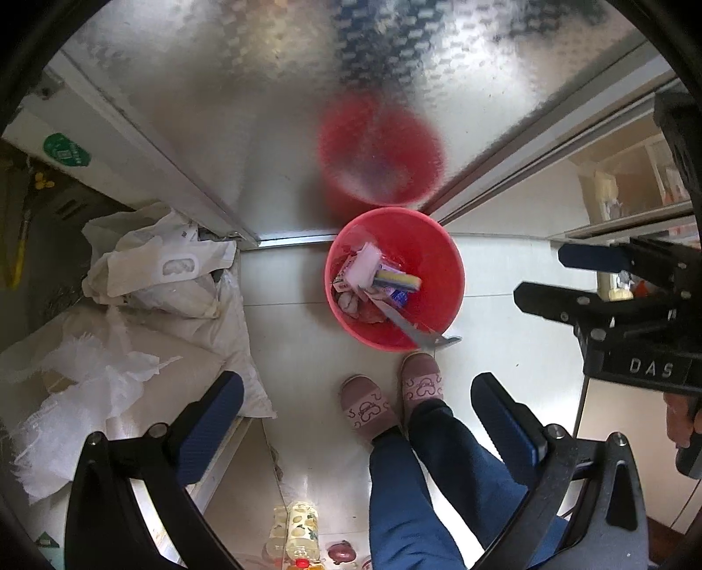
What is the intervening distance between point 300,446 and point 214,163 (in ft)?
2.04

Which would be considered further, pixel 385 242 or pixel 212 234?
pixel 385 242

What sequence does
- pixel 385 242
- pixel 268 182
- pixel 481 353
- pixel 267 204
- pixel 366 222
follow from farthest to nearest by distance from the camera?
pixel 481 353 → pixel 385 242 → pixel 366 222 → pixel 267 204 → pixel 268 182

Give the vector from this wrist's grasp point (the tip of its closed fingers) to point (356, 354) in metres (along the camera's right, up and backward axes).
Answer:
(0.003, -0.103, -0.469)

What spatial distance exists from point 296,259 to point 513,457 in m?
0.56

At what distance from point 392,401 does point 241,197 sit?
54.7 centimetres

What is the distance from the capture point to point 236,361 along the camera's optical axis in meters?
0.42

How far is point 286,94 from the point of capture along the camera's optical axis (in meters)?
0.13

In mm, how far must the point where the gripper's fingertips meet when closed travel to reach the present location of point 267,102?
168

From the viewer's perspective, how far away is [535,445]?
5.6 centimetres

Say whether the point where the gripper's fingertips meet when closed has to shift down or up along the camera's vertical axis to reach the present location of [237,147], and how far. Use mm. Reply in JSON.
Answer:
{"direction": "up", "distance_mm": 155}

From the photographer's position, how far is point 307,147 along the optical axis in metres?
0.20

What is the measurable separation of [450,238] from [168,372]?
445 mm

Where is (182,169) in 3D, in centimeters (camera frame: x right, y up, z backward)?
(-15.6, 11.4, -18.7)

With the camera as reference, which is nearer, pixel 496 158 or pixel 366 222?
pixel 496 158

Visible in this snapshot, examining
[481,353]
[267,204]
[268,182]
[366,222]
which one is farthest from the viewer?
[481,353]

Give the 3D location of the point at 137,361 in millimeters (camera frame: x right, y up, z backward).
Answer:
(-216, -67, -197)

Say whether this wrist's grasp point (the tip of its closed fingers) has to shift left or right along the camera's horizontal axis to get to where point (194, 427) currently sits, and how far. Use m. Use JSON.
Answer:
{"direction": "left", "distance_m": 0.052}

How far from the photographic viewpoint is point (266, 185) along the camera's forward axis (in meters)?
0.27

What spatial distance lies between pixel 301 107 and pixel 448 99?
10.1cm

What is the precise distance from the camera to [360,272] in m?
0.51

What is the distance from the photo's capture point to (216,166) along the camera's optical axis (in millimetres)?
203

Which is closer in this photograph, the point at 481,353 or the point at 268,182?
the point at 268,182

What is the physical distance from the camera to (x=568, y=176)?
22.7cm

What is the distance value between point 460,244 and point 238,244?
0.52 meters

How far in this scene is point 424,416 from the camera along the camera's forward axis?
565 millimetres

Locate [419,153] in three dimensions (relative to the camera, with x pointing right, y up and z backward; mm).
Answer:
(62, 135, -228)
